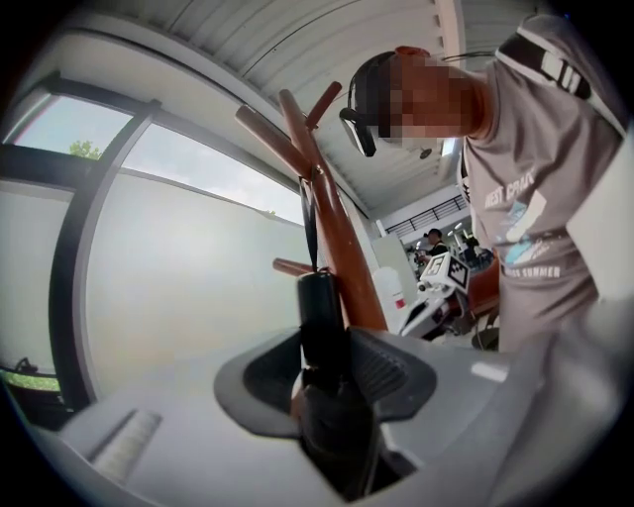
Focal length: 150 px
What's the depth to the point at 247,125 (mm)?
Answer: 98 millimeters
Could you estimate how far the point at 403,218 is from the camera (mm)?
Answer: 5728 millimeters
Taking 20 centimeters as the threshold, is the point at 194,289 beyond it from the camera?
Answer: yes
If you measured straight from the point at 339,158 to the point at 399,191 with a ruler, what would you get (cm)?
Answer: 188.0 centimeters
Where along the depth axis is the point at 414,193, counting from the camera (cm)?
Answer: 280.0 centimeters
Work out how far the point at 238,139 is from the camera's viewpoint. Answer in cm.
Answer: 90.7 centimeters
